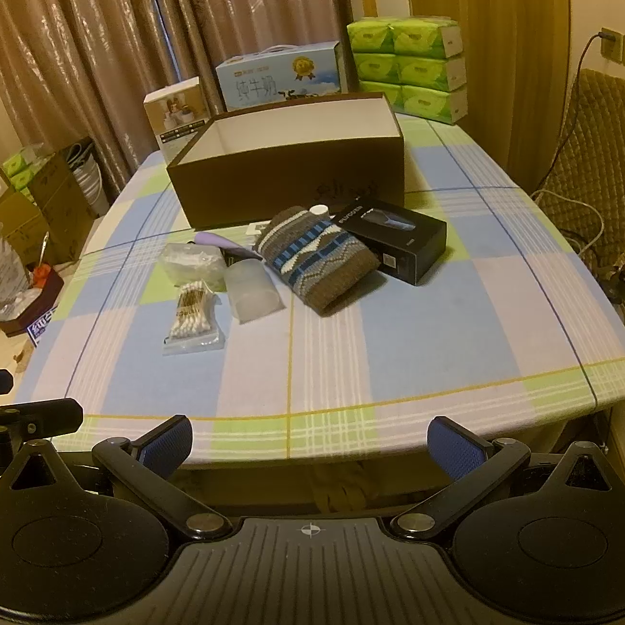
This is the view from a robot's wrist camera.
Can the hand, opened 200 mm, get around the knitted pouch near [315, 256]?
yep
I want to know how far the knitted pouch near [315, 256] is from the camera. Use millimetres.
approximately 395 mm
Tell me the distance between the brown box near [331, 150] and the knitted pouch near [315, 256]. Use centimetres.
approximately 16 cm
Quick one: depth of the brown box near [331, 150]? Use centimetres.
approximately 43 cm
